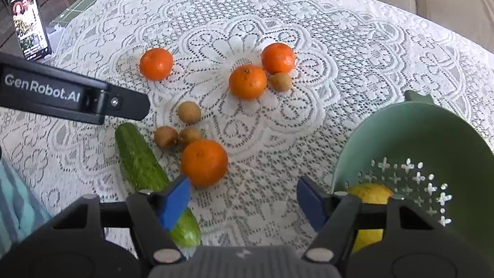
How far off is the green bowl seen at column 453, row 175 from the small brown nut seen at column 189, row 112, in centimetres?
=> Around 31.2 cm.
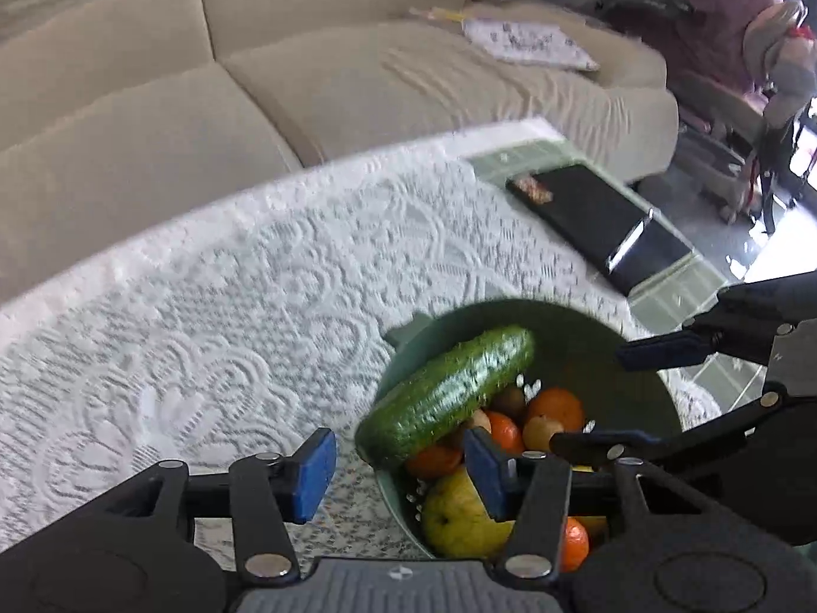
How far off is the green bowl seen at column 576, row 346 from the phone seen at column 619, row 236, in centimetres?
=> Around 22.3 cm.
